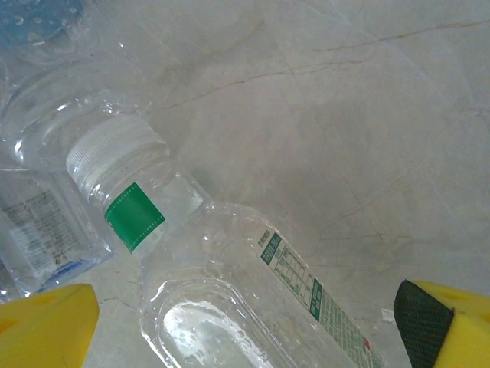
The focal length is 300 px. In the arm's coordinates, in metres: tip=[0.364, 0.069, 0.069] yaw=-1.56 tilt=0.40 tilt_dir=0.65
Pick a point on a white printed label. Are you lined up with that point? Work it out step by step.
White printed label: pixel (310, 291)
Going straight down, the gripper lands at: (248, 293)
Gap right in the image ≈ 0.019 m
Gap up in the image ≈ -0.009 m
Image right, in the arm's axes = (cos(yaw), sin(yaw)) = (cos(-1.56), sin(-1.56)) = (0.011, -1.000)
Image up, in the arm's axes = (-sin(yaw), cos(yaw)) = (1.000, 0.011)
Move = gap right · image right + gap up · image up = 0.019 · (0.011, -1.000) + (-0.009) · (1.000, 0.011) = (-0.009, -0.019) m
New position = tip + move = (0.364, 0.069) + (-0.009, -0.019) = (0.355, 0.050) m
Distance to move = √((-0.009)² + (-0.019)²) = 0.021 m
Lined up (within 0.02 m)? 0.021 ≥ 0.02, so no
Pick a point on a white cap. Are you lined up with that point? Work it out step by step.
White cap: pixel (121, 134)
Going straight down, the gripper lands at: (248, 293)
Gap right in the image ≈ -0.055 m
Gap up in the image ≈ 0.052 m
Image right, in the arm's axes = (cos(yaw), sin(yaw)) = (cos(-1.56), sin(-1.56)) = (0.011, -1.000)
Image up, in the arm's axes = (-sin(yaw), cos(yaw)) = (1.000, 0.011)
Move = gap right · image right + gap up · image up = -0.055 · (0.011, -1.000) + 0.052 · (1.000, 0.011) = (0.051, 0.056) m
New position = tip + move = (0.364, 0.069) + (0.051, 0.056) = (0.415, 0.125) m
Distance to move = √(0.051² + 0.056²) = 0.076 m
Lined up (within 0.02 m)? 0.076 ≥ 0.02, so no
